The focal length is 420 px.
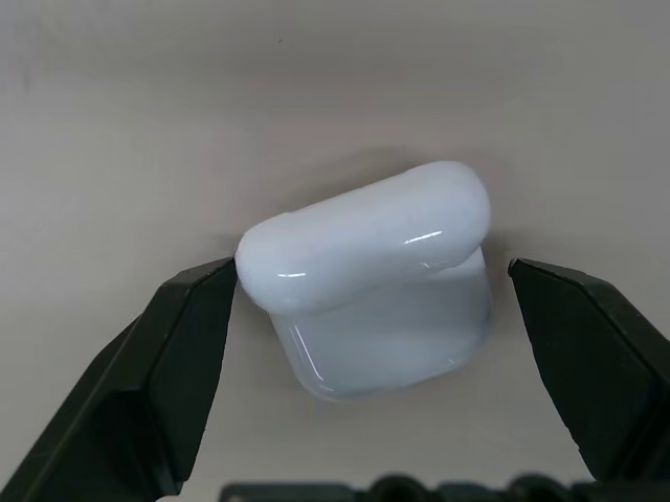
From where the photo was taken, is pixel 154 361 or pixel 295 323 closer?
pixel 154 361

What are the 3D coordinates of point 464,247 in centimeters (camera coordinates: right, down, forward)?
(2.6, -0.1, 8.4)

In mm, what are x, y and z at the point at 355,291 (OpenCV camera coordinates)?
(4, 8, 85)

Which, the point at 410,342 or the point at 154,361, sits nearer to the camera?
the point at 154,361

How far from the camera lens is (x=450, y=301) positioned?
9.4 centimetres

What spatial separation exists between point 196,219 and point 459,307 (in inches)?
2.57

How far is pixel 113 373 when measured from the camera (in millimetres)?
60

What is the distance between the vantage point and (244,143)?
95 millimetres

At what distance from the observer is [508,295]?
0.108m

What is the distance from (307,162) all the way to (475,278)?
4.7 centimetres

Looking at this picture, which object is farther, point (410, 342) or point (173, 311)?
point (410, 342)

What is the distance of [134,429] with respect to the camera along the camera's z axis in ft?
0.200

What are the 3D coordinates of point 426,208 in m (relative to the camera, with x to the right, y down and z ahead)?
(0.018, -0.009, 0.080)

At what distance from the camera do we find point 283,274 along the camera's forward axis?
0.082 meters

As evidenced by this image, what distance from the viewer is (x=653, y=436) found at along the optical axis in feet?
0.197

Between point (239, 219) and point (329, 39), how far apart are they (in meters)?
0.046

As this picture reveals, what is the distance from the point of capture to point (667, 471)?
59 millimetres

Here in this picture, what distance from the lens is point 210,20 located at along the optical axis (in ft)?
0.288
